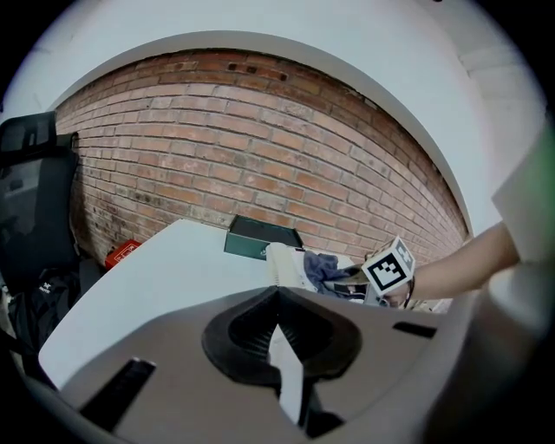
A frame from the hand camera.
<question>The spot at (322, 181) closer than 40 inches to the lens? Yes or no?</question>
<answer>yes</answer>
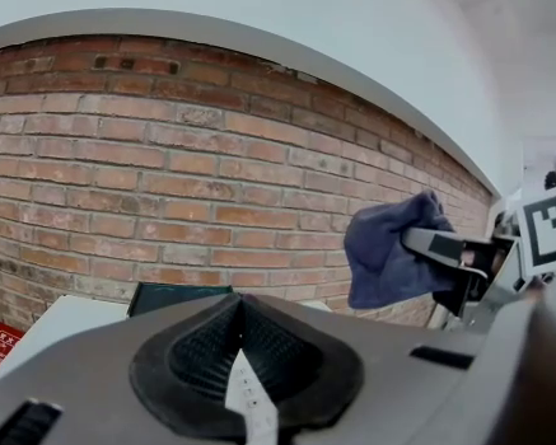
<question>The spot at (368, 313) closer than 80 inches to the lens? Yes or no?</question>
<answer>yes</answer>
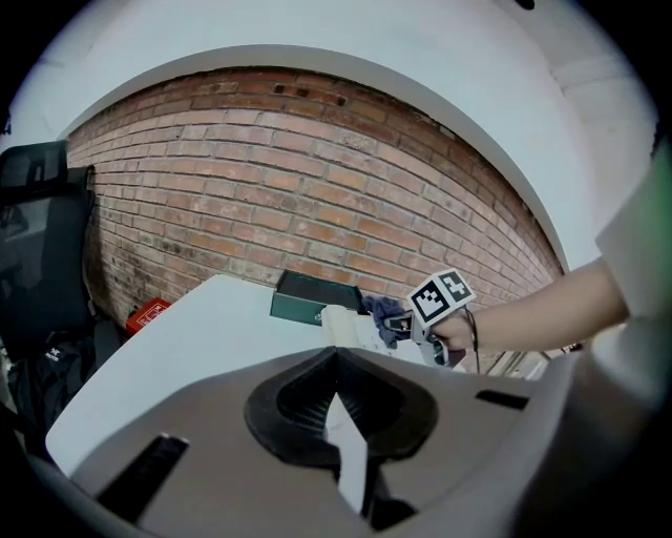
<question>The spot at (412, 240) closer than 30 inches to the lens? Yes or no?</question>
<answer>yes</answer>
